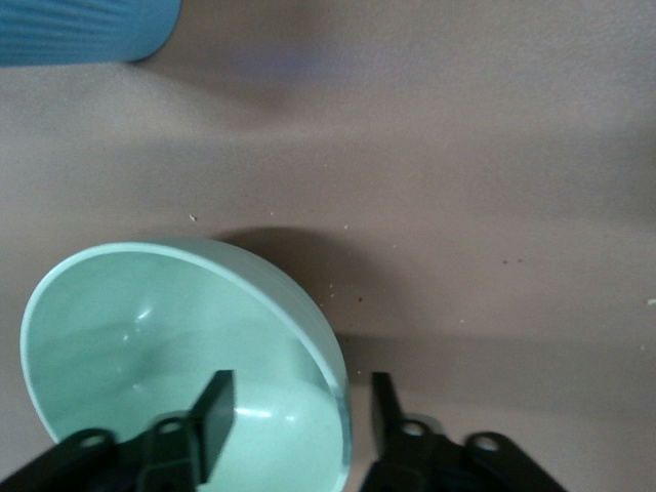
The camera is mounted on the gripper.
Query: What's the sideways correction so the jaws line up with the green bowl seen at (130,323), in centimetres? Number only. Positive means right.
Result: -8.6
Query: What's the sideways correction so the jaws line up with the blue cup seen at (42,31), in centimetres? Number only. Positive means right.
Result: -6.4
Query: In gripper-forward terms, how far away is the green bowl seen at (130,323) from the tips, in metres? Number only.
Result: 0.031
